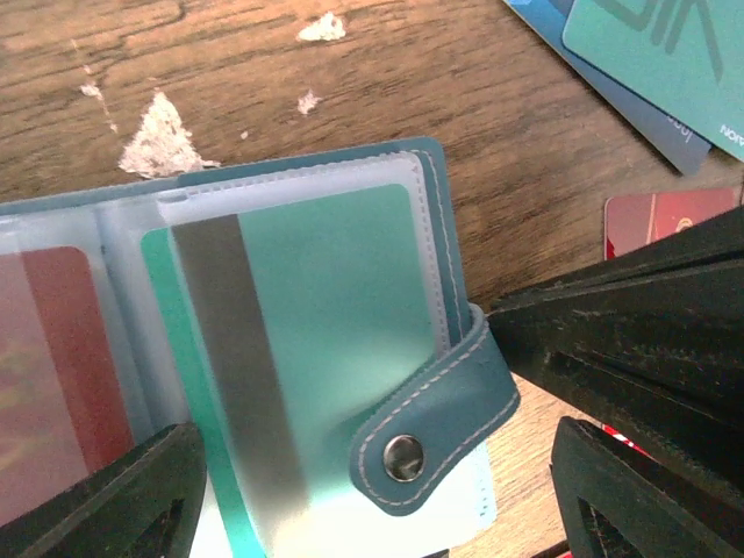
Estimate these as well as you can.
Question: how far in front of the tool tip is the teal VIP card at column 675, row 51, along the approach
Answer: About 72 millimetres

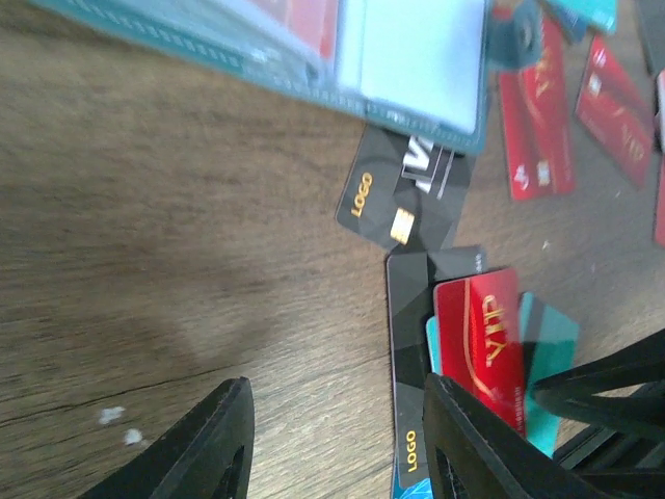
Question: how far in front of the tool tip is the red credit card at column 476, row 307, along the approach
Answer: About 71 millimetres

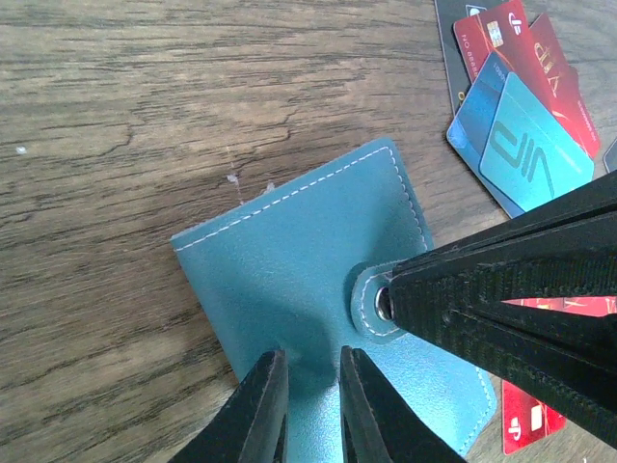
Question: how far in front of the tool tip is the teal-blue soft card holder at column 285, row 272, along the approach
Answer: About 12 millimetres

